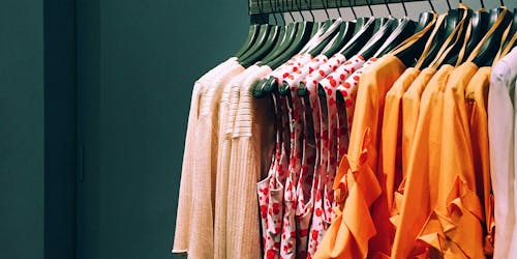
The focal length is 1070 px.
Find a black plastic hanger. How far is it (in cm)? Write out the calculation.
Position in the image: (493, 38)
Edge pixels: (480, 66), (505, 8)
Span in pixels = √((505 − 480)² + (66 − 8)²) = 63 px
Real span ≈ 16.2 cm
Distance from the camera = focal length × real span ÷ span in pixels = 1070 × 16.2 ÷ 63 = 275.1 cm
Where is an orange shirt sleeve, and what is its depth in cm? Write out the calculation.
Position in the image: (482, 147)
Edge pixels: (478, 70), (488, 253)
Span in pixels = √((488 − 478)² + (253 − 70)²) = 183 px
Real span ≈ 44.4 cm
Distance from the camera = focal length × real span ÷ span in pixels = 1070 × 44.4 ÷ 183 = 259.6 cm
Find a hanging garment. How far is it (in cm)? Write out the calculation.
Position in the image: (189, 164)
Edge pixels: (175, 251), (212, 68)
Span in pixels = √((212 − 175)² + (251 − 68)²) = 187 px
Real span ≈ 55.5 cm
Distance from the camera = focal length × real span ÷ span in pixels = 1070 × 55.5 ÷ 187 = 317.6 cm
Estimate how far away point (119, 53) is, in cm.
414.7
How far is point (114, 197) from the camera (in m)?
4.24
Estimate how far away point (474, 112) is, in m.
2.61
